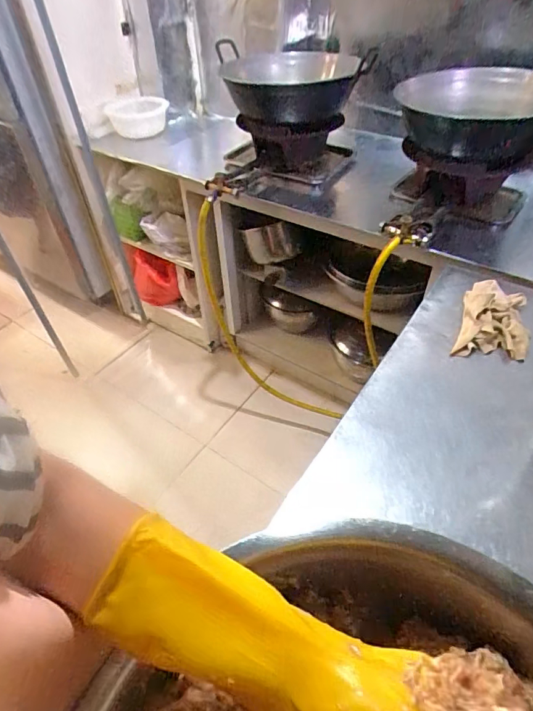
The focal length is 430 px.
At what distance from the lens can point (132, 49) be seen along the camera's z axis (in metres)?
1.498

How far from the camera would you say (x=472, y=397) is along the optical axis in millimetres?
664

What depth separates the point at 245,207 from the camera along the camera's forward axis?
1170mm

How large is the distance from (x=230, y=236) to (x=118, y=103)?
51.6 centimetres

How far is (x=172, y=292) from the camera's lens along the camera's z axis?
1.695 m

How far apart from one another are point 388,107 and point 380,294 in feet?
2.117

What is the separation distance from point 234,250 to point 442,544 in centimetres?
119.6

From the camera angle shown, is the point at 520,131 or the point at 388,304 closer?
the point at 520,131

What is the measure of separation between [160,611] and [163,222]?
138.0cm

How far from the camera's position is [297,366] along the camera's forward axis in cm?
166.7

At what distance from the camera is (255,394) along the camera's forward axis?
1.582 meters

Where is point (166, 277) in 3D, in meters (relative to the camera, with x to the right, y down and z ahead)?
(-0.385, -0.300, 1.654)

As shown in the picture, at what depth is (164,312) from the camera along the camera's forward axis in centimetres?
176.5

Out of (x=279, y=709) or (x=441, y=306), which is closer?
(x=279, y=709)

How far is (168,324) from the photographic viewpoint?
5.857 ft

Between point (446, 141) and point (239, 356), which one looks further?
point (239, 356)

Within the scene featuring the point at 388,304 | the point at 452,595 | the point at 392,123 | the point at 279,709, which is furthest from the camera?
the point at 392,123

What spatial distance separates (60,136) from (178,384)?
945 millimetres

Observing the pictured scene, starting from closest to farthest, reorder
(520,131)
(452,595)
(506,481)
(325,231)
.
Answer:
1. (452,595)
2. (506,481)
3. (520,131)
4. (325,231)

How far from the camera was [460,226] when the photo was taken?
990 millimetres

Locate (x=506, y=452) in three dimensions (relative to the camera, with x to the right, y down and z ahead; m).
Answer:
(0.333, 0.135, 0.599)

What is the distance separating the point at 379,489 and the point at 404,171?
34.63 inches

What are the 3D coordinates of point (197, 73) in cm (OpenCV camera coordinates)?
(-23.0, -94.4, 144.1)
